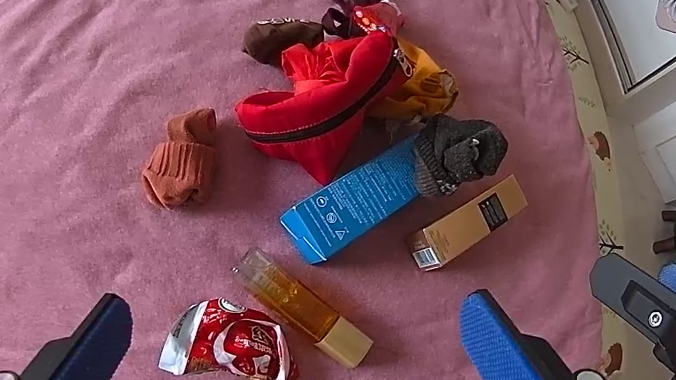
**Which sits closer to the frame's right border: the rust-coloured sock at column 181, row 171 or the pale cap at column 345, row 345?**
the pale cap

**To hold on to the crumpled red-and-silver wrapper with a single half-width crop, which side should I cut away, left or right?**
right

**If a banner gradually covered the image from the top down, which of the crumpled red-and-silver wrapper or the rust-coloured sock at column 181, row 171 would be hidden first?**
the rust-coloured sock

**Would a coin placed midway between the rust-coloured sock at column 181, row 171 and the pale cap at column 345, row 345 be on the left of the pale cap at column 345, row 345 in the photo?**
yes

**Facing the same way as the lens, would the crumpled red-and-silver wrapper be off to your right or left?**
left

